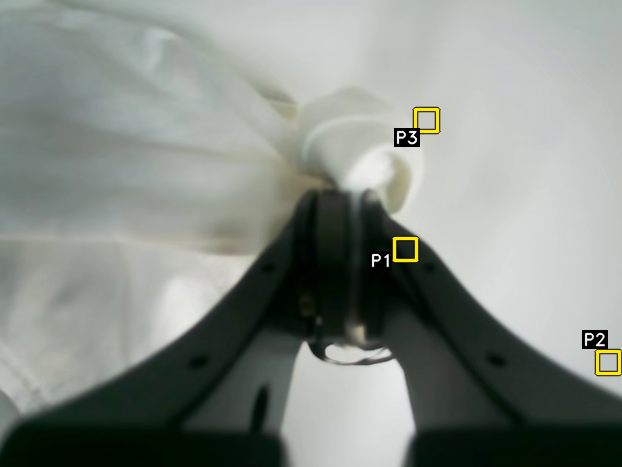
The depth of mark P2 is 25.0 centimeters.
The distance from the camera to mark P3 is 24.0 centimeters.
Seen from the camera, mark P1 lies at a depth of 9.0 centimeters.
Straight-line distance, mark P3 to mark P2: 23.3 centimeters.
